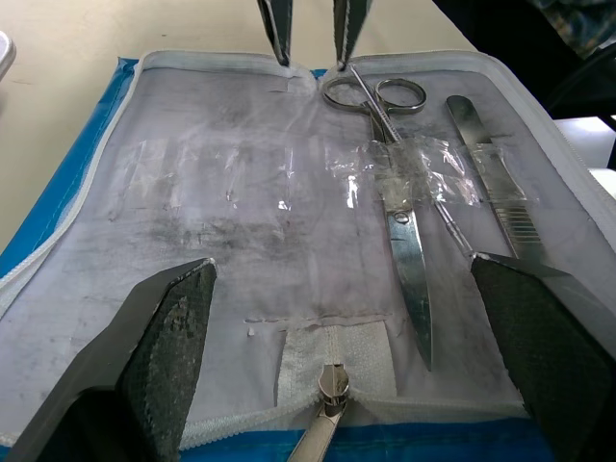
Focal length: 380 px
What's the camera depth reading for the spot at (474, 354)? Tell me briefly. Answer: Looks like 91 millimeters.
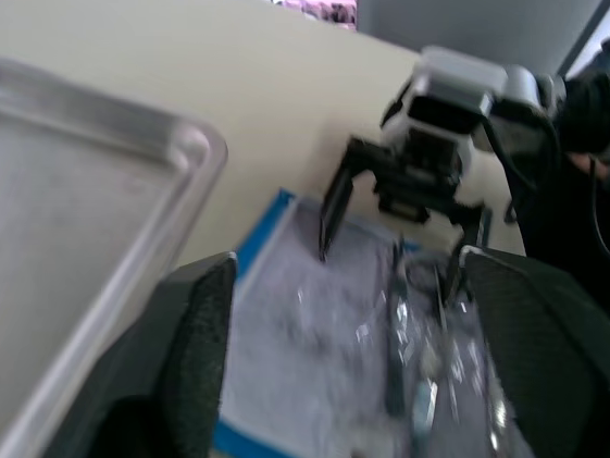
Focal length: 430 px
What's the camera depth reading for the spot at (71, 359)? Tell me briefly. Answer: Looks like 174 millimeters.
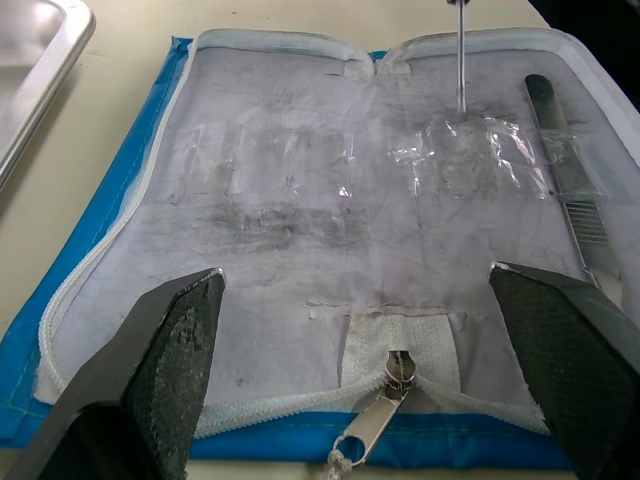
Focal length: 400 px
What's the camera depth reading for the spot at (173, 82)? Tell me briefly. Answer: Looks like 164 millimeters.
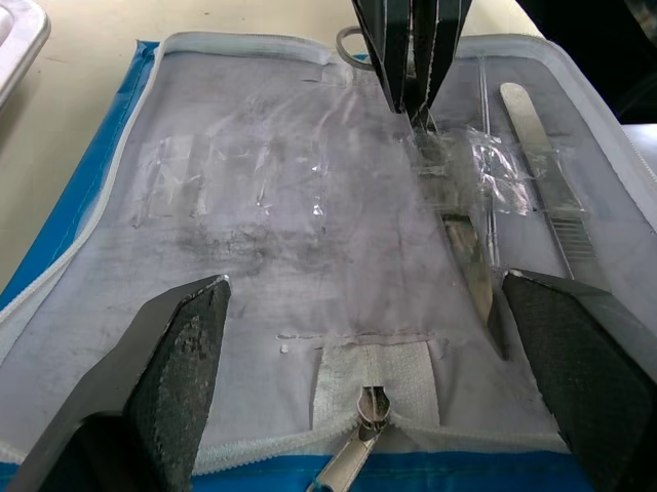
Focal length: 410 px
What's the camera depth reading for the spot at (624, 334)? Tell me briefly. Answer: Looks like 64 millimeters.
